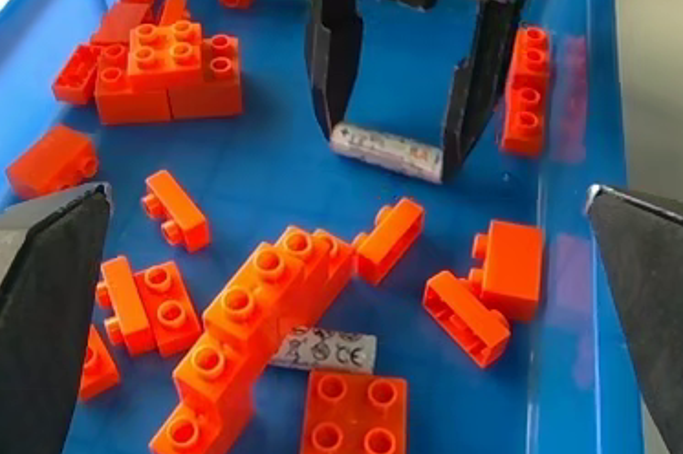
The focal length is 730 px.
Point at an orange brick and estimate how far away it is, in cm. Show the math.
Location: (356, 412)
Opposite edges: (304, 423), (404, 433)
Apparent size = √((404 − 304)² + (433 − 423)²) = 100 px
Physical size ≈ 2.9 cm
Distance = focal length × physical size / apparent size = 730 × 2.9 / 100 = 21.2 cm
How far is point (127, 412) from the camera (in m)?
0.227
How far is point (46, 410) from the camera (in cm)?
7.6
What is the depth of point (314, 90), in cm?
28.0
